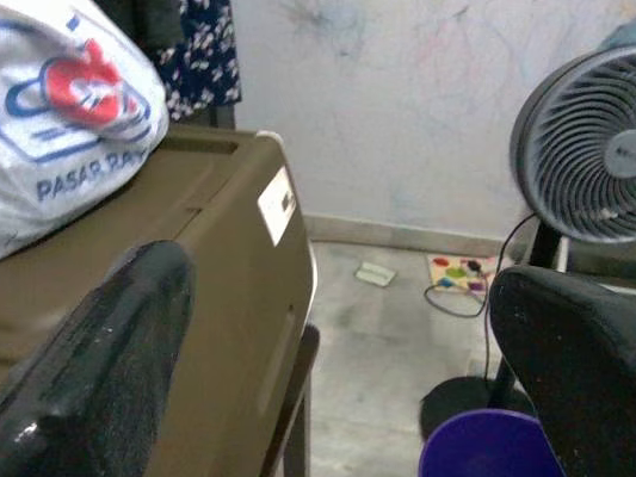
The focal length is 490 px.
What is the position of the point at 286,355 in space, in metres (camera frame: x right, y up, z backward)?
(-0.031, -0.119, -0.487)

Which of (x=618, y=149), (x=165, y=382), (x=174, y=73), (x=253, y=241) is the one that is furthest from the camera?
(x=174, y=73)

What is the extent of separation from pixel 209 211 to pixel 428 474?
1.806ft

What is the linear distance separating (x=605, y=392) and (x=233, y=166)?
42.6 cm

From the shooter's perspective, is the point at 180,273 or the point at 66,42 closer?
the point at 180,273

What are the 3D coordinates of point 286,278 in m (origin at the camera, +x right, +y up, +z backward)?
(-0.032, -0.042, -0.502)

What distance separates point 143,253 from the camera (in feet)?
0.29

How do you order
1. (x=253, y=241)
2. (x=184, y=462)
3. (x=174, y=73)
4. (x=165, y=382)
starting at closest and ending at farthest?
(x=165, y=382), (x=184, y=462), (x=253, y=241), (x=174, y=73)

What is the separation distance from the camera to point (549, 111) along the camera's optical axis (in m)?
0.63

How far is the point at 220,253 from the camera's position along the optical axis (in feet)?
1.21

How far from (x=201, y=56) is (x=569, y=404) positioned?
1260mm

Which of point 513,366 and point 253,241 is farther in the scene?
point 253,241

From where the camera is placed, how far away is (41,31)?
0.33m

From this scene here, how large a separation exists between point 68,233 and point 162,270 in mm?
325

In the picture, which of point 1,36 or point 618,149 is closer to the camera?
point 1,36

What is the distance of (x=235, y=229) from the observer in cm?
39.9

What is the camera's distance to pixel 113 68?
38.9 centimetres

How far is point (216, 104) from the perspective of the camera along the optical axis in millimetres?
1279

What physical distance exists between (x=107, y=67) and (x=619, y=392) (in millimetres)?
410

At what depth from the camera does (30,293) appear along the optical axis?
0.973 ft

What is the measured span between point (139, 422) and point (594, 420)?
0.07 metres

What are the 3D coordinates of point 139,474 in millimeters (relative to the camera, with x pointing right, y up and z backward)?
(-29, -38, -77)

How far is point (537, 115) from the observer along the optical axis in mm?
637
